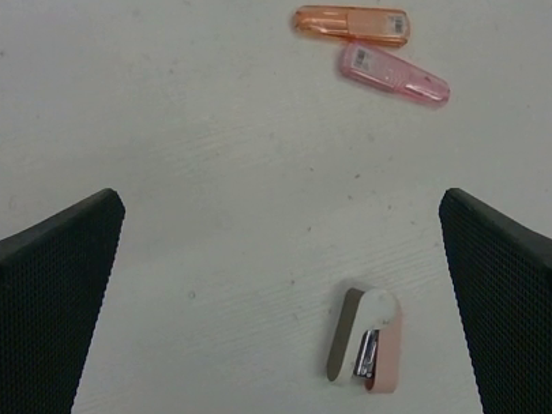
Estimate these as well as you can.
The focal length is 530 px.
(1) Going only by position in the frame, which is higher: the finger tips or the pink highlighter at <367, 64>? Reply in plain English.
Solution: In the frame, the pink highlighter at <367, 64> appears higher than the finger tips.
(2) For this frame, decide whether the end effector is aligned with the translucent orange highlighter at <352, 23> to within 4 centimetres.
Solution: No.
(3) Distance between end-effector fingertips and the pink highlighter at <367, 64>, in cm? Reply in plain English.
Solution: That's about 24.2 centimetres.
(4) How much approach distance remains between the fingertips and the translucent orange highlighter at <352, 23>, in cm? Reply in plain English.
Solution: I'd say 22.8 centimetres.
